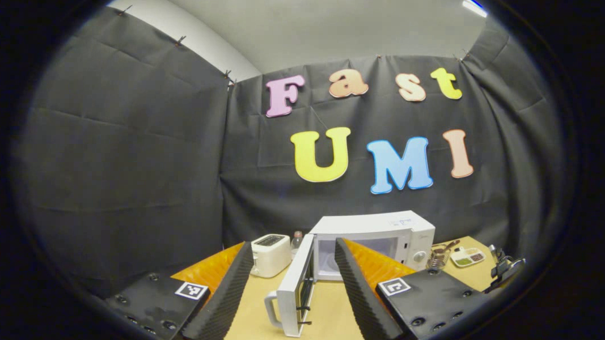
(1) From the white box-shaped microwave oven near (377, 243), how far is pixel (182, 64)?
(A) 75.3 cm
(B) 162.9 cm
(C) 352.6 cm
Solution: (B) 162.9 cm
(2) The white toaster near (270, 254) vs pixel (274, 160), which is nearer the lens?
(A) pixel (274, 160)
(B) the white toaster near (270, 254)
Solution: (B) the white toaster near (270, 254)
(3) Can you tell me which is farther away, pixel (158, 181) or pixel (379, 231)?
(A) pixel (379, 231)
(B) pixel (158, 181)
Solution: (B) pixel (158, 181)
